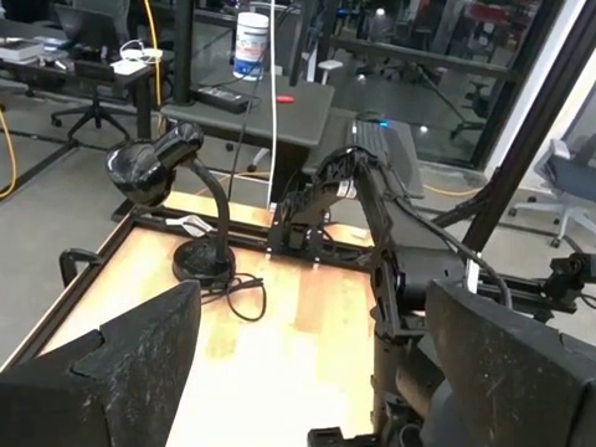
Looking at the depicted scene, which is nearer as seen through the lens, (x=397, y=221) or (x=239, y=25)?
(x=397, y=221)

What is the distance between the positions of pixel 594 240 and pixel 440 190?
1143 millimetres

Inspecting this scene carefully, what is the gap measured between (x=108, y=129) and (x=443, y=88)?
9.849ft

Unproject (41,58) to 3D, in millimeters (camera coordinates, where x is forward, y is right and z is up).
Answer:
(1864, -1226, 787)

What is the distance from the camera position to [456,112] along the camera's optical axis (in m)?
3.930

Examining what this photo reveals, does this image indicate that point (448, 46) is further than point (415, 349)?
Yes

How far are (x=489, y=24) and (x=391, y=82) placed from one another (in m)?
0.903

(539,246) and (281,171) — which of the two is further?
(539,246)

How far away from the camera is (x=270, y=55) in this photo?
1462 mm

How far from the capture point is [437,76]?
12.346 feet

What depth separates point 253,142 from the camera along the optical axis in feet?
3.695

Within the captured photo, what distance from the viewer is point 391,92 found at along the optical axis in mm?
3853

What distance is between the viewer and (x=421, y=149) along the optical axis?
3975 mm

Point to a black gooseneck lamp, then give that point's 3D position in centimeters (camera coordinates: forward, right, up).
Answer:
(143, 170), at (66.7, -26.0, 8.9)

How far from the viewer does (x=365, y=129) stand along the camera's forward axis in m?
1.446

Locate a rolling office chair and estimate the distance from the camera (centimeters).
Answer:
(594, 174), 296.1 centimeters

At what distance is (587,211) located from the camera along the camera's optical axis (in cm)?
321.4

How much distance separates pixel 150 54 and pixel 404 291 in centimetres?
230.7

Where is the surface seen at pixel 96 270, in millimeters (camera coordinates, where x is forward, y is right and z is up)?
(744, -383, -88)
